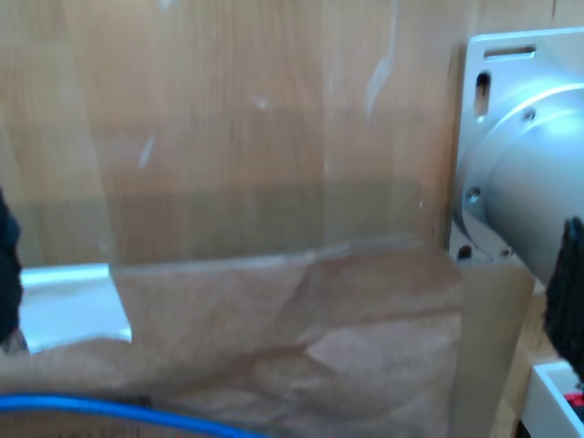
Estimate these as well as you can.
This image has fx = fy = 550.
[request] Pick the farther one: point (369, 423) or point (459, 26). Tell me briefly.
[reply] Of point (369, 423) and point (459, 26), the more remote from the camera is point (369, 423).
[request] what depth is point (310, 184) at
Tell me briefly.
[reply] The distance from the camera to point (310, 184) is 34 cm.
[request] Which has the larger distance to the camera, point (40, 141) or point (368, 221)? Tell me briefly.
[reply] Measured from the camera, the farther of point (40, 141) and point (368, 221) is point (368, 221).
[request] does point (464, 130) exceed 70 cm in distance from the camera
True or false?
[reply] False
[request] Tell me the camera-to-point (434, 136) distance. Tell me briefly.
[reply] The estimated depth of point (434, 136) from the camera is 34 cm.
